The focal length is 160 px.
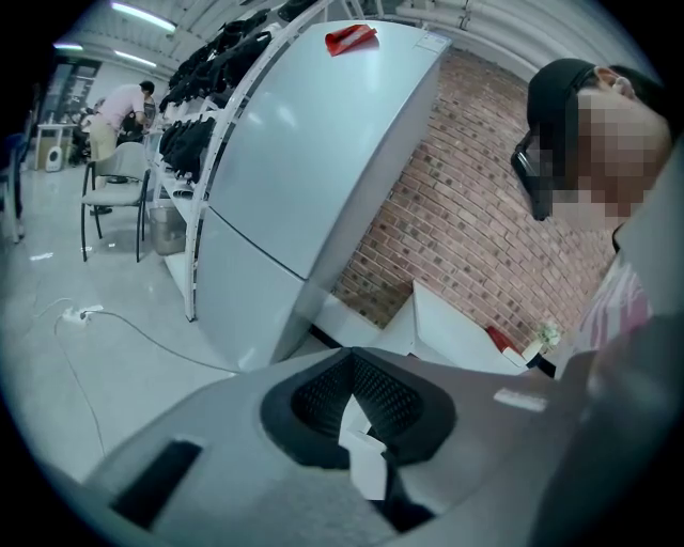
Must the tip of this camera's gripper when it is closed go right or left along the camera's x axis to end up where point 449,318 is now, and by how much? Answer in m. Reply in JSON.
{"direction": "right", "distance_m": 0.434}

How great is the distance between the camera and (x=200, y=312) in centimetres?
64.7

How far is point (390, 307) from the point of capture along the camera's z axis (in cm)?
97.6

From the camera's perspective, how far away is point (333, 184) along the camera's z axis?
334mm

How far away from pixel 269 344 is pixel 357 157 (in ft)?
2.05

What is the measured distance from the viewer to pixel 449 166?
0.71 m

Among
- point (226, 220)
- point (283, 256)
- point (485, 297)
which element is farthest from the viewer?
point (485, 297)

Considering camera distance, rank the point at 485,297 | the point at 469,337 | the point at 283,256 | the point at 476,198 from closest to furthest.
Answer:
the point at 283,256 < the point at 469,337 < the point at 476,198 < the point at 485,297

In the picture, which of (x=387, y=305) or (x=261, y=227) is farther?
(x=387, y=305)

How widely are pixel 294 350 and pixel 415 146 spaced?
137.0 centimetres

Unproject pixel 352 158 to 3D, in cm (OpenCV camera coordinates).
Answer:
(1.0, -24.8, 31.0)

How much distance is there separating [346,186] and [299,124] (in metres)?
0.22

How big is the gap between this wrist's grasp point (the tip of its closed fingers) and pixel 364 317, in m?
0.97

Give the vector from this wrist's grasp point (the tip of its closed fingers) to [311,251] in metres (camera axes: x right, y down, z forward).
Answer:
(-0.096, -0.103, 0.277)

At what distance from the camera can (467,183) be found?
699mm

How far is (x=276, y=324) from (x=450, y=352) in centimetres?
52.0

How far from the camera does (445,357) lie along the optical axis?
0.34m

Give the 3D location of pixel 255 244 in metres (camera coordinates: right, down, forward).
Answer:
(-0.264, -0.080, 0.427)

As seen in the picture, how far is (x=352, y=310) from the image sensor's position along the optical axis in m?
1.06

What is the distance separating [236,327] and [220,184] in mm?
540

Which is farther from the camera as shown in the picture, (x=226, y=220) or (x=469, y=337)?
(x=469, y=337)

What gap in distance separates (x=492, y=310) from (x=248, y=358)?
1.32 metres

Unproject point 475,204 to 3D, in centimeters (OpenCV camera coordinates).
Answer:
(69.7, -36.8, 71.0)

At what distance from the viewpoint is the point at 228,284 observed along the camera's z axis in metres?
0.51

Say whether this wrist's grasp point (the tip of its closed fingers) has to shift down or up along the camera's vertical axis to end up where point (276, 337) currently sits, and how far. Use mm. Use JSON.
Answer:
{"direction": "down", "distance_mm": 167}

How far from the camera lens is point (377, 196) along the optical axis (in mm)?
608

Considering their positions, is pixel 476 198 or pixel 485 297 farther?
pixel 485 297
